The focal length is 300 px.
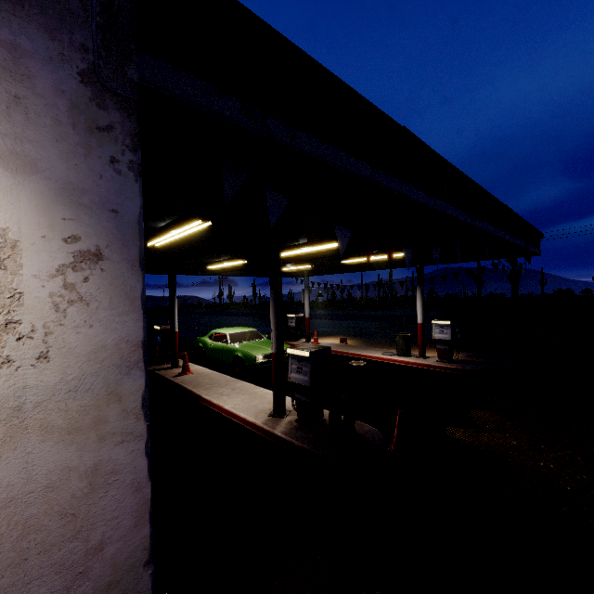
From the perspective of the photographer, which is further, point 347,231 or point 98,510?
point 347,231

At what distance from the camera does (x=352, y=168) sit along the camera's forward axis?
9.86 ft

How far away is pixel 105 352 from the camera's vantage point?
5.00ft

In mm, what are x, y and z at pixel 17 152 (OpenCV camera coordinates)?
(-1233, -636, 1309)

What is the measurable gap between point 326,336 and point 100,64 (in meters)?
18.2

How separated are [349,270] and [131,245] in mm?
15857

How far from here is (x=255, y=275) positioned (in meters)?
18.3

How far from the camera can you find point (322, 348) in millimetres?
5883

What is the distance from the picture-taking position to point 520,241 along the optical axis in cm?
847

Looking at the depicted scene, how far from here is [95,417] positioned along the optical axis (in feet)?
4.89

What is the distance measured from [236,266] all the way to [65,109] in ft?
43.4

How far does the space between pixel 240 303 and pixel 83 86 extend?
78.0 meters

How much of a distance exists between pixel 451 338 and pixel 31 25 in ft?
38.4

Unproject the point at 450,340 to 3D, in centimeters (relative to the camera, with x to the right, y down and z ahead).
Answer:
(546, 153, 1055)

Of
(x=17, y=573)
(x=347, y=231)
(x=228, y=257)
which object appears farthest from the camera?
(x=228, y=257)

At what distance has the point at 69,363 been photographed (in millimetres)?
1423

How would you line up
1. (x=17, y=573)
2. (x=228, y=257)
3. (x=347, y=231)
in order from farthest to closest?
(x=228, y=257), (x=347, y=231), (x=17, y=573)

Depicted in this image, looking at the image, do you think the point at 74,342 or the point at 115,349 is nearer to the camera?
the point at 74,342

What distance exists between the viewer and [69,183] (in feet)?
4.70

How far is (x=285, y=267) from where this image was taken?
14.9 metres

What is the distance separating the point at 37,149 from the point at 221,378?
29.3ft

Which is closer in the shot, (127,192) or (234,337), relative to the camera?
(127,192)

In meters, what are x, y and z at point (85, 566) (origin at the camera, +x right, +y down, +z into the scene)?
(-1.04, 1.32, 1.46)
